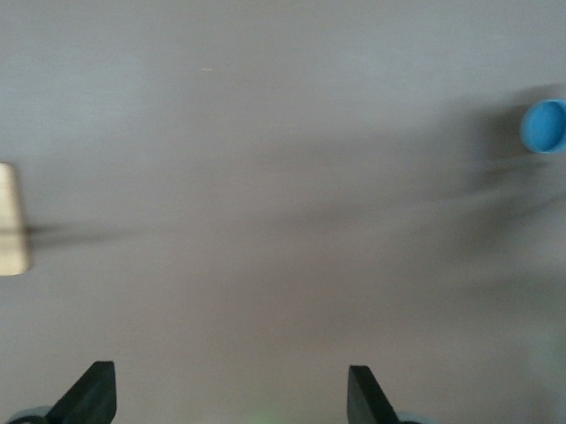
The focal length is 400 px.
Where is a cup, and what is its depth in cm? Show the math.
Pixel: (550, 126)
Edge pixels: (550, 99), (550, 153)
Size in the image = 153 - 99 = 54 px
True size: about 7.9 cm
Distance from the camera = focal length * true size / size in the image = 400 * 7.9 / 54 = 58.5 cm
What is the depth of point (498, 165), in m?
0.64
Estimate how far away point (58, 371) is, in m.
0.63
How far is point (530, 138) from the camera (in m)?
0.61
